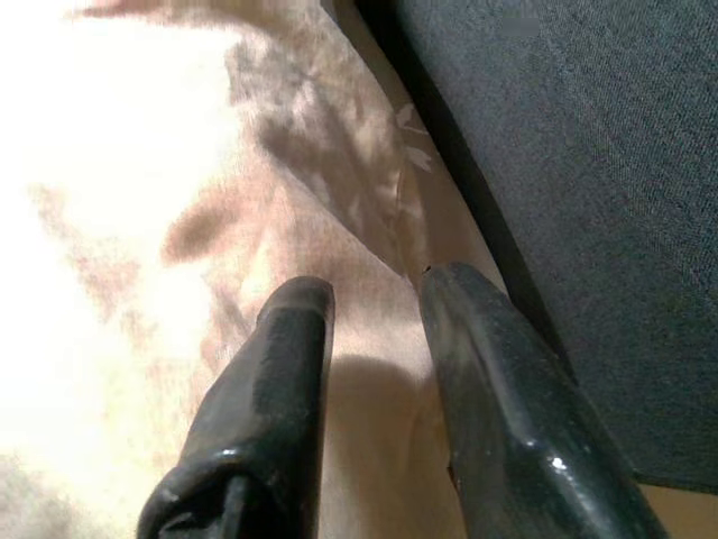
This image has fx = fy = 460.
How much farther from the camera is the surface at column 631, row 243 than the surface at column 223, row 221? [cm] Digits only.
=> 5.6
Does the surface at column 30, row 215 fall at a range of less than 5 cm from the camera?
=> Nope.
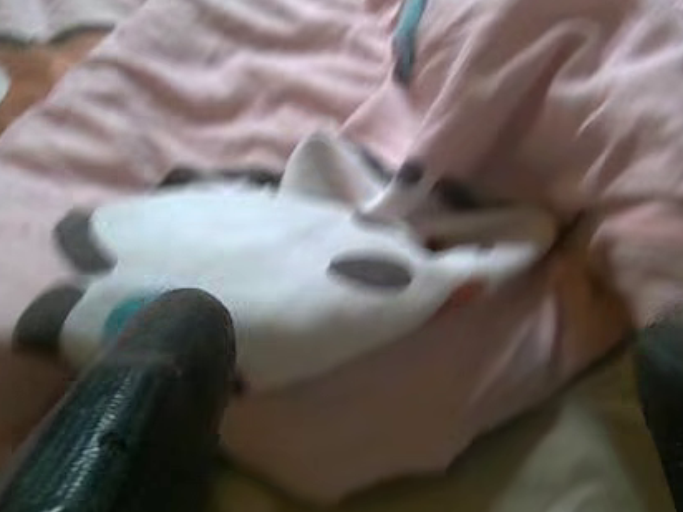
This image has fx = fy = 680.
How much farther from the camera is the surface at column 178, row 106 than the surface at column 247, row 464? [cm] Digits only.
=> 9.1
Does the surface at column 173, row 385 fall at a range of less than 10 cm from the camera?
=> Yep.
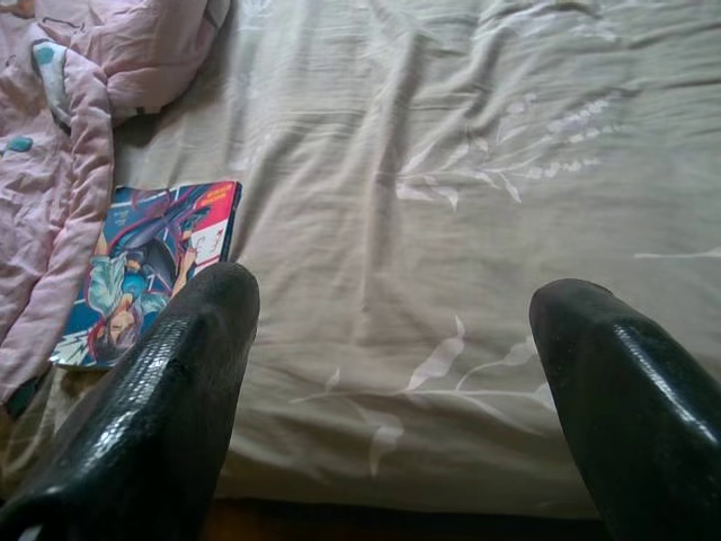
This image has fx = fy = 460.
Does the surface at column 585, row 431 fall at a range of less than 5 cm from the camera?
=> Nope.
